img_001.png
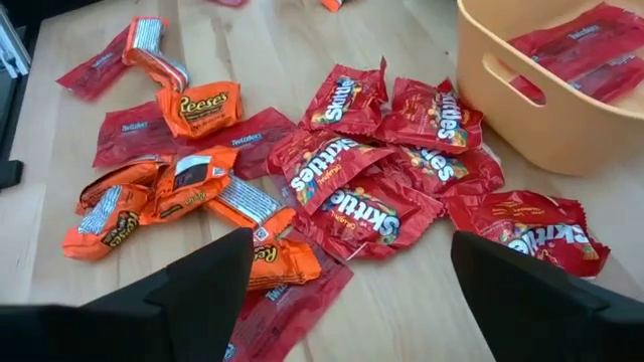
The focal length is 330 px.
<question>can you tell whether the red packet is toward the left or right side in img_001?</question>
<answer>right</answer>
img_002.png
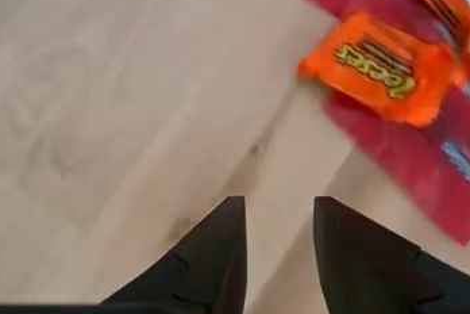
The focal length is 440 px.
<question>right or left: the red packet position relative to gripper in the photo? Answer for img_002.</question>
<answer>right</answer>
